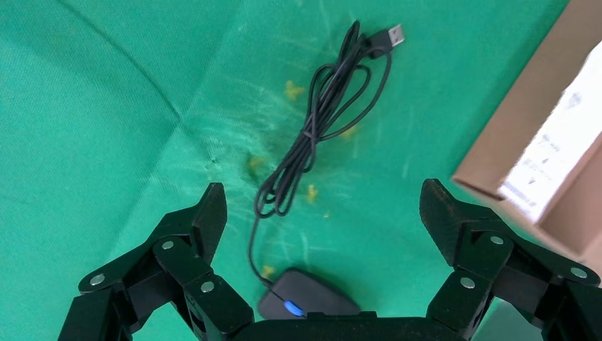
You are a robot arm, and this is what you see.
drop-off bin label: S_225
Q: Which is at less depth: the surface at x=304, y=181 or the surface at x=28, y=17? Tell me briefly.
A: The surface at x=28, y=17 is closest.
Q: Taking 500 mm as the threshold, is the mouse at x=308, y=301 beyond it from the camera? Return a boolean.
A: false
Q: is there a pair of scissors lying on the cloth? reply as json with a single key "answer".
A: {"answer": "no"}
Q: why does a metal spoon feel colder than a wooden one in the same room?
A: metal conducts heat away from your hand faster than wood does, so it feels colder even at the same temperature.
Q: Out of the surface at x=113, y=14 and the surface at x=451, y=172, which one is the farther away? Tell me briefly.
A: The surface at x=451, y=172 is further.
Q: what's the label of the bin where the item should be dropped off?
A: it's S_225
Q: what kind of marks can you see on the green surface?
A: it has a few yellowish blotches and some faint whitish scuffs.
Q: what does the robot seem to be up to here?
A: it looks like the open gripper is getting ready to pick up the black device with the bundled cable, maybe to put it in the box.
